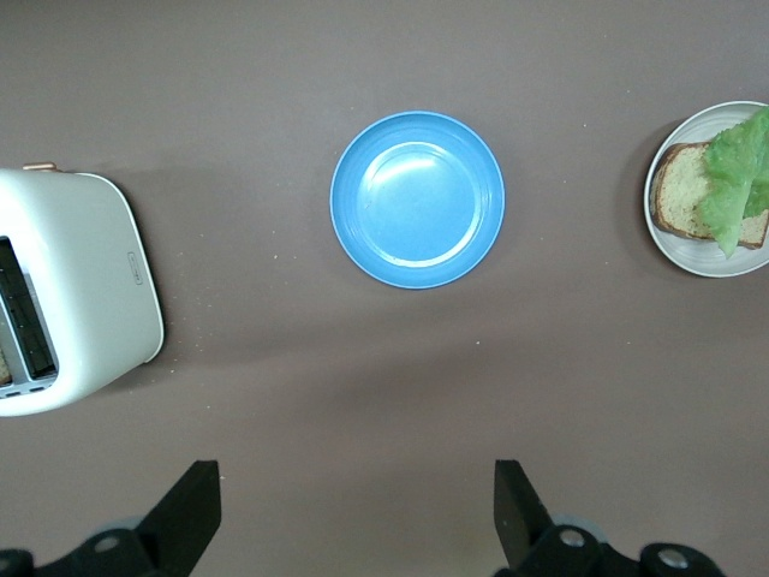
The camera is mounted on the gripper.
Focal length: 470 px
Question: Moving the blue plate located at x=417, y=186 toward the toaster: is that a move to the left or to the right in this view?
[a] right
[b] left
Answer: b

Question: Ignoring horizontal offset, is the toaster down or up from the blue plate located at x=417, y=186 in the frame?
[a] down
[b] up
Answer: a

Question: With a forward move of 0.78 metres, do the fingertips end up short of where they'd be level with the blue plate located at x=417, y=186?
[a] No
[b] Yes
Answer: a

